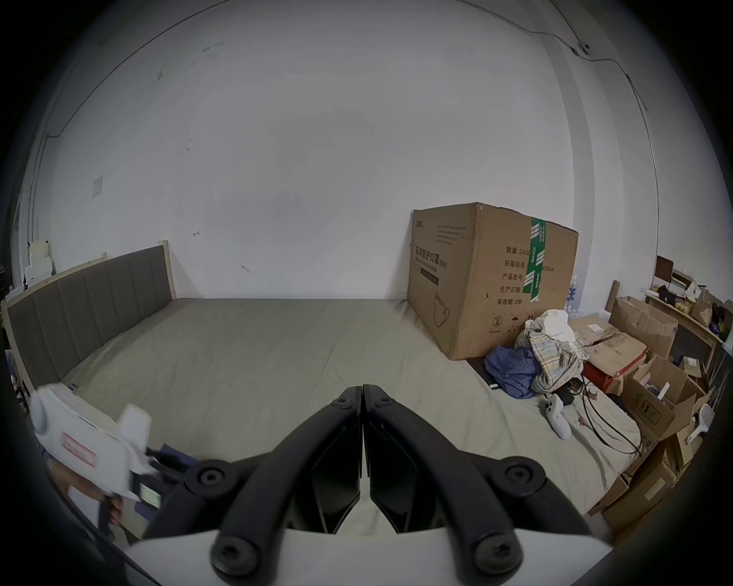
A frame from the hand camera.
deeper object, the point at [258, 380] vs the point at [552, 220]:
point at [552, 220]
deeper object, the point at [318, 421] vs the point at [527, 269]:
point at [527, 269]
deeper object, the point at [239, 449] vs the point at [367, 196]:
point at [367, 196]
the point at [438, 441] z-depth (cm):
6.0
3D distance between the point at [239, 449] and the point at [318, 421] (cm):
42.6
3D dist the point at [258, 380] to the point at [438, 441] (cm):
59.0
